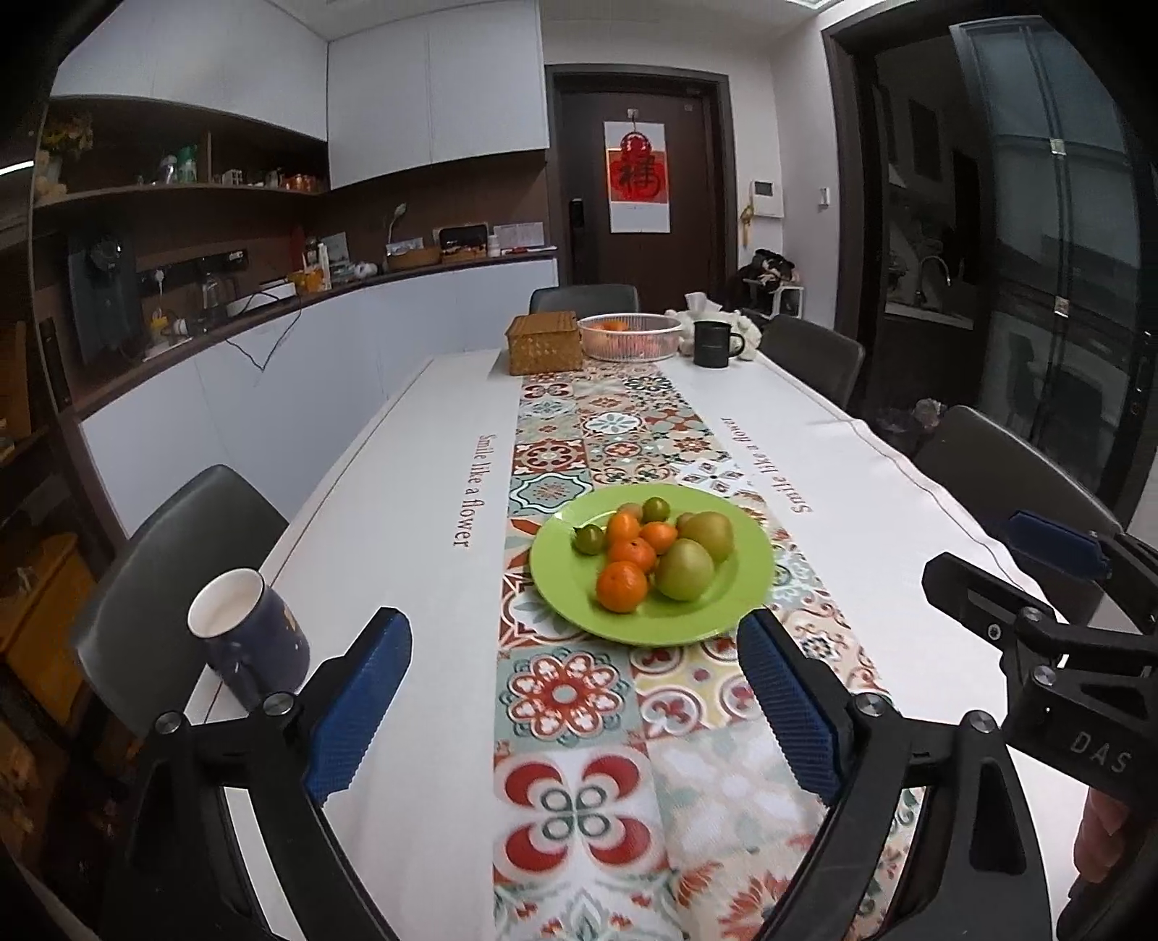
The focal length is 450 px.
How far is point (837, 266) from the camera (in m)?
1.55
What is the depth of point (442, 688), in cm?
29.6
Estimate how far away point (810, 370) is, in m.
0.83
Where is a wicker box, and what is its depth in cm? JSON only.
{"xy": [544, 341], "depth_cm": 89.7}
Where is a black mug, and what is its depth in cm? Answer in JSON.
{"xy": [713, 334], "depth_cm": 88.9}
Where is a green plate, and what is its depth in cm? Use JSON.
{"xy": [564, 576], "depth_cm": 37.6}
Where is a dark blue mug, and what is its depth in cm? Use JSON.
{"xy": [255, 645], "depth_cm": 24.6}
